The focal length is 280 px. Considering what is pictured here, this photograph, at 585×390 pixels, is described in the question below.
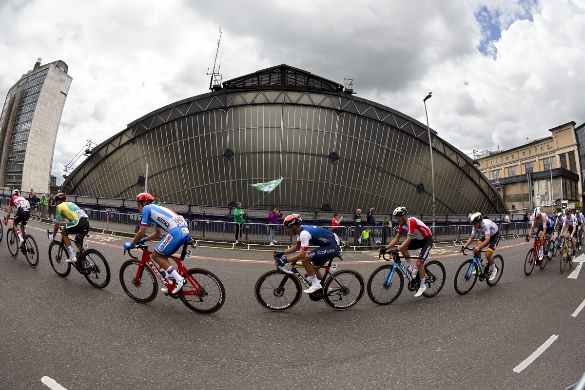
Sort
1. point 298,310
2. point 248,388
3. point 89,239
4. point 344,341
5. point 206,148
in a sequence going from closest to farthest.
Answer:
1. point 248,388
2. point 344,341
3. point 298,310
4. point 89,239
5. point 206,148

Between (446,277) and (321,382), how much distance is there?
6103 mm

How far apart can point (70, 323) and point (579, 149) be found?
85.2 m

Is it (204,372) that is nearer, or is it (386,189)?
(204,372)

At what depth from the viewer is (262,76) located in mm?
29219

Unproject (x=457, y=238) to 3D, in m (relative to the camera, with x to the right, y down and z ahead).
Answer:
(9.74, 2.58, 16.77)

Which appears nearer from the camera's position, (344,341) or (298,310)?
(344,341)

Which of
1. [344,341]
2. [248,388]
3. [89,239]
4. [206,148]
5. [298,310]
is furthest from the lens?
[206,148]

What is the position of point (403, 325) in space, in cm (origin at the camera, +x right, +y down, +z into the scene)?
(177, 209, 453)

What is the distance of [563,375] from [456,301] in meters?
2.53

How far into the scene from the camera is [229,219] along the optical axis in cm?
1753

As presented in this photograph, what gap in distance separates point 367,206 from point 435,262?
20.9 metres

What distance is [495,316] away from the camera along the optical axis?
5047 millimetres

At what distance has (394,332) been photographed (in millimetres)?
4270

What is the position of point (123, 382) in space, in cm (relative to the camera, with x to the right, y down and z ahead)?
(-170, 189, 286)

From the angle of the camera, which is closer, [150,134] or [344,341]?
[344,341]

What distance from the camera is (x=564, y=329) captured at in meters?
4.57

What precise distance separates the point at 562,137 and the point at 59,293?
87.9 metres

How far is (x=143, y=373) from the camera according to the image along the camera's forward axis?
3.03m

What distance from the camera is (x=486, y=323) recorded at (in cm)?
471

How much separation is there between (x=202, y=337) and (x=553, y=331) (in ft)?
17.8

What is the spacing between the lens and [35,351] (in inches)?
133

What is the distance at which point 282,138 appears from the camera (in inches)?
1047
